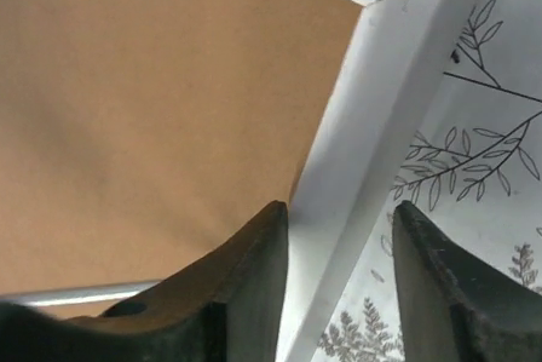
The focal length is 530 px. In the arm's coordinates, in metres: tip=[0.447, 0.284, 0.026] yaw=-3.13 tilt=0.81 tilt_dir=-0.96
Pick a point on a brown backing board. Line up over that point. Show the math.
Brown backing board: pixel (82, 62)
Spot straight below the gripper: (339, 212)
Offset right in the picture ~ -0.128 m
Offset up in the picture ~ 0.037 m
Picture right, in the arm's axes = (cos(yaw), sin(yaw)) = (cos(-3.13), sin(-3.13)) = (-1.000, -0.012)
Picture up, in the arm's axes = (-sin(yaw), cos(yaw)) = (0.012, -1.000)
Move = offset right * picture right + offset up * picture up = -0.128 * (-1.000, -0.012) + 0.037 * (0.012, -1.000) = (0.128, -0.035) m
Target = tip + move = (0.447, 0.284) + (0.128, -0.035) = (0.575, 0.249) m
Length of the move = sqrt(0.128**2 + (-0.035)**2) = 0.133 m
Lined up to begin with (within 0.02 m)? 0.133 >= 0.02, so no
